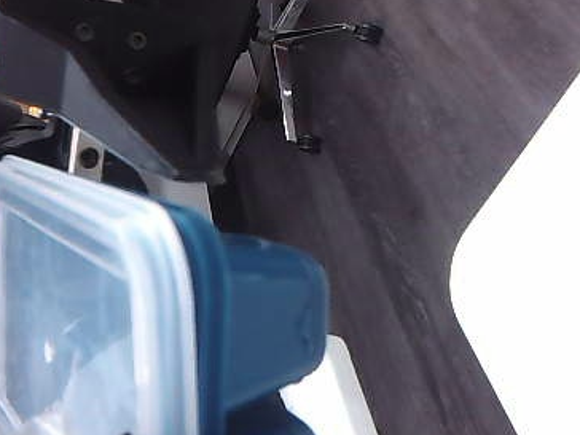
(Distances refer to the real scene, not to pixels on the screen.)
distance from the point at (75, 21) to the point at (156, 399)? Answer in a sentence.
The vector from the point at (75, 21) to the point at (156, 399) has a length of 13.6 centimetres.
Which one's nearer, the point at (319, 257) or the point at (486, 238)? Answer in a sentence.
Looking at the point at (319, 257) and the point at (486, 238), what sits nearer the lens is the point at (486, 238).
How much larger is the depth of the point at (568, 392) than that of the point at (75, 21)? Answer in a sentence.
The additional distance from the camera to the point at (568, 392), beyond the point at (75, 21), is 23.6 centimetres.
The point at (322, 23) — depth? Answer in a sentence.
Seen from the camera, the point at (322, 23) lies at a depth of 234.8 centimetres.
